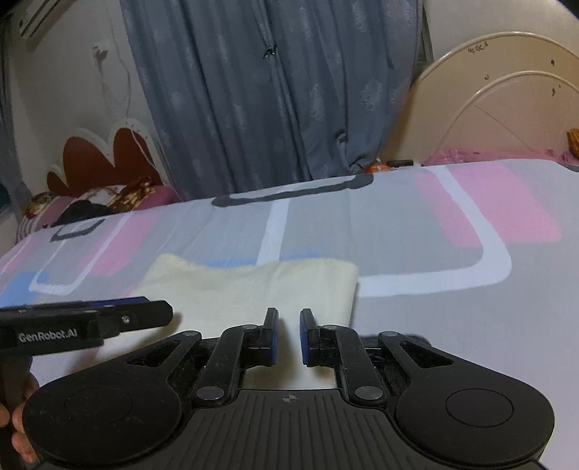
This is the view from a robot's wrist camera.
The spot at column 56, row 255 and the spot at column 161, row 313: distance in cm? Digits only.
51
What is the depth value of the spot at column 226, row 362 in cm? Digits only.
7
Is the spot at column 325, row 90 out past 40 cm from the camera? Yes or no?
yes
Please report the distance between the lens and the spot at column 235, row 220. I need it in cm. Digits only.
35
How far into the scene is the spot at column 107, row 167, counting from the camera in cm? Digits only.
137
